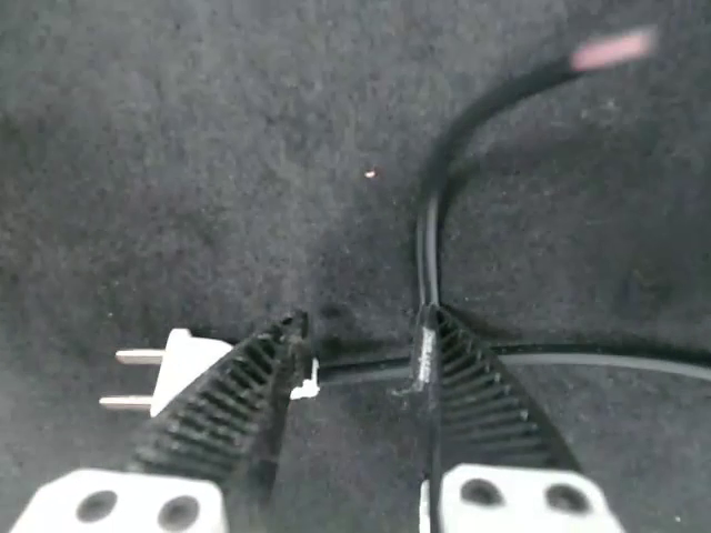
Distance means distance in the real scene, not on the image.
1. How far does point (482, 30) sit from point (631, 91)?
3.3 centimetres
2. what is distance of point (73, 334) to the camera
14.1 centimetres
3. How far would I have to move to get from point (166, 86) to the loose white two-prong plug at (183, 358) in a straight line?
7.0 centimetres
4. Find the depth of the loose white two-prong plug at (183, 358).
13.7 centimetres
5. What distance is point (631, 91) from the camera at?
10.2 centimetres
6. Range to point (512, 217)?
11.5 centimetres
